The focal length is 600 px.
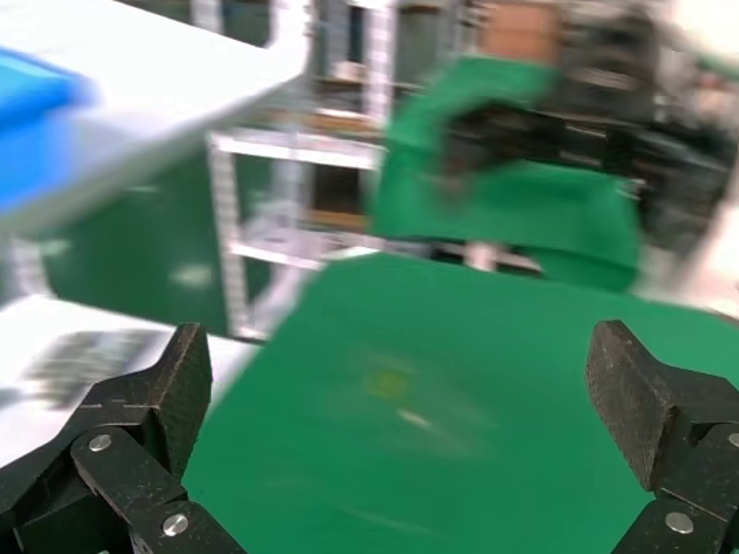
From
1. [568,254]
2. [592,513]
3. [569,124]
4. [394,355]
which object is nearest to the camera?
[569,124]

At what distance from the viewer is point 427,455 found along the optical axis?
21.45 inches

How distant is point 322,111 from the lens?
5.693 ft

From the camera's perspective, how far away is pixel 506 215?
145.0cm

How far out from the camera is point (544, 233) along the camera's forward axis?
4.715 feet

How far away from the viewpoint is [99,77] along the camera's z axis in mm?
554

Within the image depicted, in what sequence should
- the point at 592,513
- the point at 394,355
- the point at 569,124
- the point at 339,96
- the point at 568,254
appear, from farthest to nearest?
the point at 339,96, the point at 568,254, the point at 394,355, the point at 592,513, the point at 569,124

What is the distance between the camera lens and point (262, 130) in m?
1.737

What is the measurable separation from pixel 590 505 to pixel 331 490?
22.4 cm

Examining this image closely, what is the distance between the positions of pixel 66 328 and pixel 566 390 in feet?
2.268

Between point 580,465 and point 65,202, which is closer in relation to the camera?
point 65,202

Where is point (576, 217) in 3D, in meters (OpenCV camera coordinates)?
(0.481, -0.138, 1.407)

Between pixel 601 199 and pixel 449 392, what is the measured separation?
3.006 feet

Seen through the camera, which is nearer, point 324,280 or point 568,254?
point 324,280

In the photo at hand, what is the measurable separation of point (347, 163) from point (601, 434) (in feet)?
3.857

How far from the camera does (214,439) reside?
0.543 m

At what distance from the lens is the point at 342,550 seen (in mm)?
454

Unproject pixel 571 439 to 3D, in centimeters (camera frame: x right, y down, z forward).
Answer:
(19.5, 15.8, 57.7)

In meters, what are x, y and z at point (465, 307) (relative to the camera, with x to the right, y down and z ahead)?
(0.121, 0.040, 0.761)

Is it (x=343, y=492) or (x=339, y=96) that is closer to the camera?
(x=343, y=492)

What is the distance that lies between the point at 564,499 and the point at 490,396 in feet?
0.446

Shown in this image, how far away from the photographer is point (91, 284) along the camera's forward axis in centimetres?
231.4

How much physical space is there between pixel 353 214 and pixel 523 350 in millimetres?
1245
